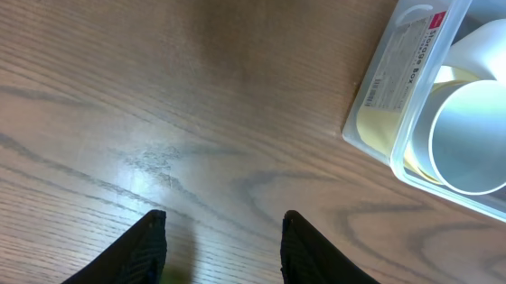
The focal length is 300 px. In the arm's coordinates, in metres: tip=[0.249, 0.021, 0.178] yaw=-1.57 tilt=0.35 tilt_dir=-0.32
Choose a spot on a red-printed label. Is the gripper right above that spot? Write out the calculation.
Red-printed label: at (438, 17)
Spot straight below the gripper: (194, 134)
Gap right in the picture ≈ 0.169 m
Gap up in the picture ≈ 0.097 m
Picture right, in the arm's axes = (cos(yaw), sin(yaw)) = (cos(-1.57), sin(-1.57)) = (0.001, -1.000)
Picture up, in the arm's axes = (-sin(yaw), cos(yaw)) = (1.000, 0.001)
Move = gap right × picture right + gap up × picture up = 0.169 × (0.001, -1.000) + 0.097 × (1.000, 0.001) = (0.097, -0.169) m
New position = tip + move = (0.249, 0.021) + (0.097, -0.169) = (0.346, -0.148) m
Length of the move = √(0.097² + (-0.169)²) = 0.195 m
Lined up (within 0.02 m)? 0.195 ≥ 0.02, so no
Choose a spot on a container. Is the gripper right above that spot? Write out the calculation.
Container: at (454, 0)
Spot straight below the gripper: (194, 134)
Gap right in the picture ≈ 0.169 m
Gap up in the picture ≈ 0.105 m
Picture right, in the arm's axes = (cos(yaw), sin(yaw)) = (cos(-1.57), sin(-1.57)) = (0.001, -1.000)
Picture up, in the arm's axes = (-sin(yaw), cos(yaw)) = (1.000, 0.001)
Move = gap right × picture right + gap up × picture up = 0.169 × (0.001, -1.000) + 0.105 × (1.000, 0.001) = (0.105, -0.169) m
New position = tip + move = (0.249, 0.021) + (0.105, -0.169) = (0.354, -0.148) m
Length of the move = √(0.105² + (-0.169)²) = 0.199 m
Lined up (within 0.02 m)? 0.199 ≥ 0.02, so no
